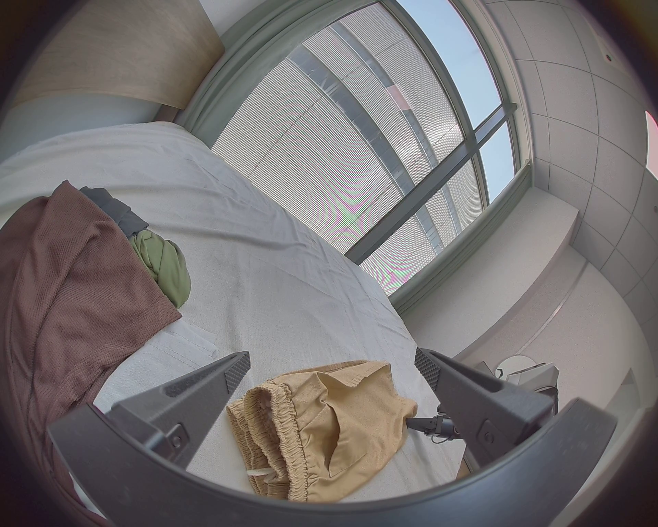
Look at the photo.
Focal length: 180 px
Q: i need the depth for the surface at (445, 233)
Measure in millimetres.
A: Approx. 1713 millimetres
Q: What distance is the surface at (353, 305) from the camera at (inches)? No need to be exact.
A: Approx. 30 inches
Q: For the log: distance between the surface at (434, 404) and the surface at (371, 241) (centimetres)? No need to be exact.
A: Approx. 123 centimetres
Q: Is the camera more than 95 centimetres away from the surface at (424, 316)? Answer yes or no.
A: Yes
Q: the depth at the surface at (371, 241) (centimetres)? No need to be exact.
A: Approx. 150 centimetres
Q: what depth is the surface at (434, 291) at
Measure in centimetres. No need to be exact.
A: Approx. 194 centimetres
